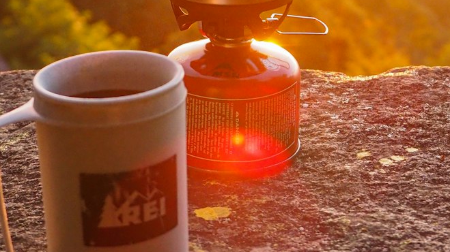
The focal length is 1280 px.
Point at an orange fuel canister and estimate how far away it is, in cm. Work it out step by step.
Position in the image: (240, 105)
Endpoints: (225, 39), (257, 175)
Size in the image = sqrt((257 - 225)^2 + (175 - 39)^2) = 140 px
True size ≈ 9.0 cm
Depth = focal length * true size / size in the image = 1280 * 9.0 / 140 = 82.3 cm
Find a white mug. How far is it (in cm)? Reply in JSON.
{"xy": [108, 174], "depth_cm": 64.9}
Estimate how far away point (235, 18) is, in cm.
82.5
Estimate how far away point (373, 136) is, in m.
0.874
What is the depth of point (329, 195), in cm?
79.0
